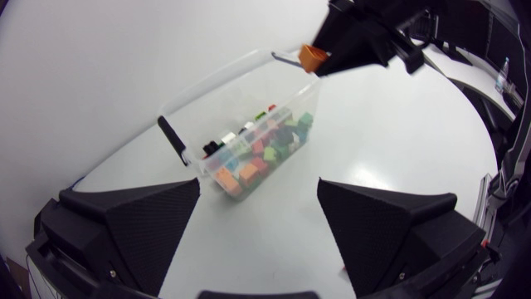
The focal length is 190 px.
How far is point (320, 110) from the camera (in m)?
0.492
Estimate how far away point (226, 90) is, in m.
0.395
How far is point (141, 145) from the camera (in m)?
0.523
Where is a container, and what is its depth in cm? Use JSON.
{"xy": [244, 113], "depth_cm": 46.0}
